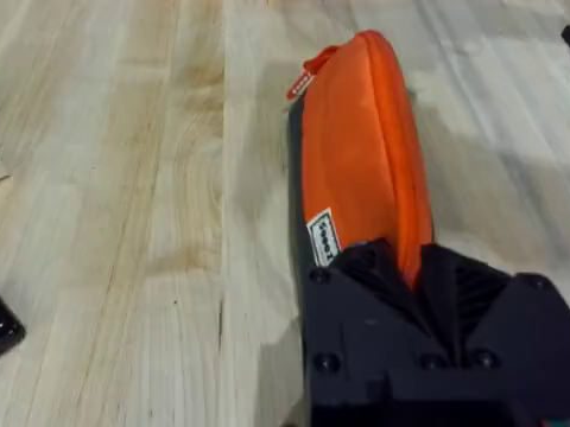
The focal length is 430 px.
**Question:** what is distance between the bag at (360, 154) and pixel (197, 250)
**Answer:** Approximately 12.6 cm

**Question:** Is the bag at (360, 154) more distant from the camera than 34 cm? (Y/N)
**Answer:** N

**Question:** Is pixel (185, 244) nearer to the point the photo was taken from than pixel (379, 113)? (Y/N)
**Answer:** N

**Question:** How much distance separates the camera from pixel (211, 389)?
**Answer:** Approximately 22.8 cm

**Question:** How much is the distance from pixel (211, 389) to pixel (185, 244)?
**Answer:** Approximately 9.2 cm

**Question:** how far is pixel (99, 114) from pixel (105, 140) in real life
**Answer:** Approximately 2.9 cm

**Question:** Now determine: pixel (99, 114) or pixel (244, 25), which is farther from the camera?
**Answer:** Pixel (244, 25)

